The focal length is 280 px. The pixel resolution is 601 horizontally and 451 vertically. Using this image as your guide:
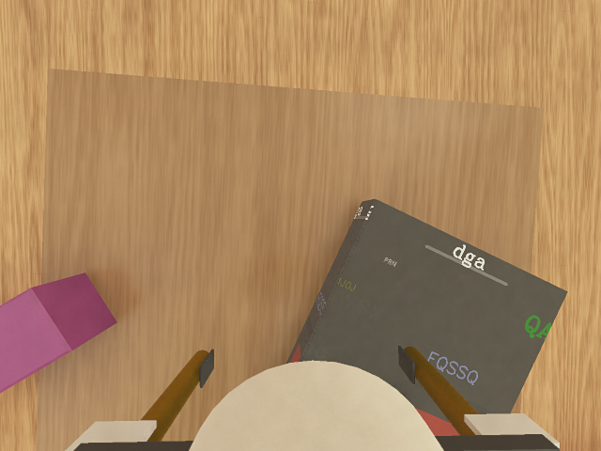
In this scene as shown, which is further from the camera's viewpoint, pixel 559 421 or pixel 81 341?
pixel 559 421

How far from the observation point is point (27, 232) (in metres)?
0.187

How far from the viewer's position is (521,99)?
0.202 metres

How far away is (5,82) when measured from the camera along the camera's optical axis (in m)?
0.184

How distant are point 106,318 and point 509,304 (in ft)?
0.851

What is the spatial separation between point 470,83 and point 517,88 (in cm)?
3.5

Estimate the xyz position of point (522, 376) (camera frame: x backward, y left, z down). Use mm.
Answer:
(-176, -141, 95)

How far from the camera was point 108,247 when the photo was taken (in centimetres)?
19.0

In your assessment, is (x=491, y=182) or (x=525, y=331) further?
(x=491, y=182)

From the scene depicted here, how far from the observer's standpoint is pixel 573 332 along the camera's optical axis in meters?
0.210

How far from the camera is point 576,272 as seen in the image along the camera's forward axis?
0.683 ft

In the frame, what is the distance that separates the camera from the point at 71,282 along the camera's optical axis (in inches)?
6.83

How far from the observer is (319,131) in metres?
0.195

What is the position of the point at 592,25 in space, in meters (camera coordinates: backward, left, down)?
(-0.203, -0.213, -0.146)

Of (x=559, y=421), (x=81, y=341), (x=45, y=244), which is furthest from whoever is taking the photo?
(x=559, y=421)

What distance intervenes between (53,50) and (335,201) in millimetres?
214

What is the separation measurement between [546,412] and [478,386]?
0.301ft

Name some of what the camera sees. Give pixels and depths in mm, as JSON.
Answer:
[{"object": "block", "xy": [48, 325], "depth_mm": 147}, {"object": "book", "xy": [429, 312], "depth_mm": 171}]
